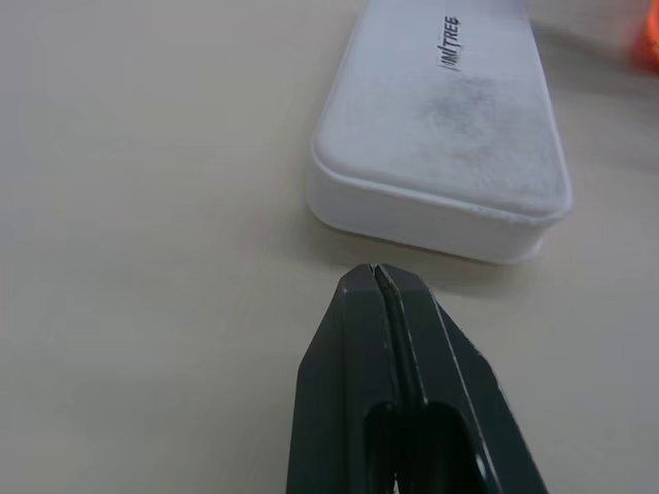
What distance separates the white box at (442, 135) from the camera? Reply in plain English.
Along the camera's viewing axis, the white box at (442, 135) is 12.1 cm out.
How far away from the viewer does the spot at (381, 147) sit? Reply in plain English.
The camera sees the spot at (381, 147) at a depth of 11.6 cm.
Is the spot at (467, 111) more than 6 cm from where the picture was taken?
yes
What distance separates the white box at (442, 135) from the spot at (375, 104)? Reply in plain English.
distance from the white box at (442, 135) to the spot at (375, 104) is roughly 2.3 cm
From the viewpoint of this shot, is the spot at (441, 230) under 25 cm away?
yes
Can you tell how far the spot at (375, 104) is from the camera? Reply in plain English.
The spot at (375, 104) sits 12.7 cm from the camera.
